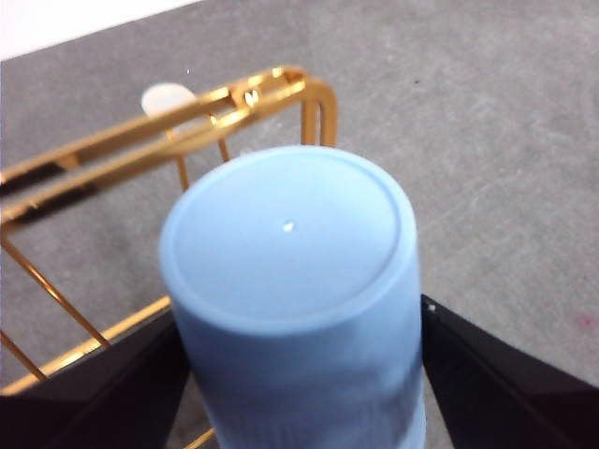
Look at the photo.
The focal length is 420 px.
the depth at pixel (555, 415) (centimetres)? around 7.0 cm
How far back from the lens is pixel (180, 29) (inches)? around 19.3 in
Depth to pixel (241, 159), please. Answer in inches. around 4.1 in
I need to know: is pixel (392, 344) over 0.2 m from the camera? no
